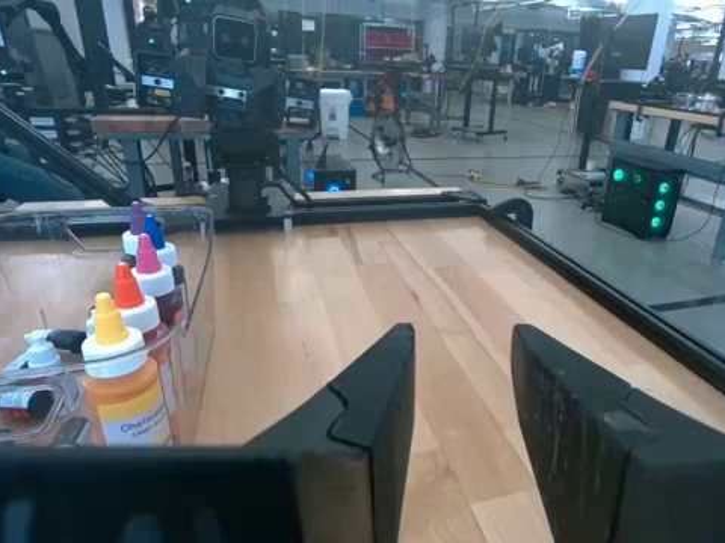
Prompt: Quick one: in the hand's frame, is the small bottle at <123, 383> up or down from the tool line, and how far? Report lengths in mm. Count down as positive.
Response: 82

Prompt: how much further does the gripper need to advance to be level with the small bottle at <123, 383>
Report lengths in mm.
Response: 110

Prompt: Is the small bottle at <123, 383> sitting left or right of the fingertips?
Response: left

